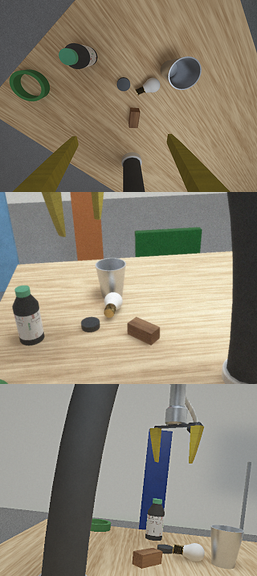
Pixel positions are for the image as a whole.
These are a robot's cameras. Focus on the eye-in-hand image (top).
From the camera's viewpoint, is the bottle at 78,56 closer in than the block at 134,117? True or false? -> True
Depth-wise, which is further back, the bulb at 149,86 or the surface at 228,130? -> surface at 228,130
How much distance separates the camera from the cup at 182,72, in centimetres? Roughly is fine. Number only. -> 31
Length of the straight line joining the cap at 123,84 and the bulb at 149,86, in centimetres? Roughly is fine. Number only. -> 8
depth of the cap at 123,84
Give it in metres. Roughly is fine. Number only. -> 0.34
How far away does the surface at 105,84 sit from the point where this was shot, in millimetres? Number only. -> 348
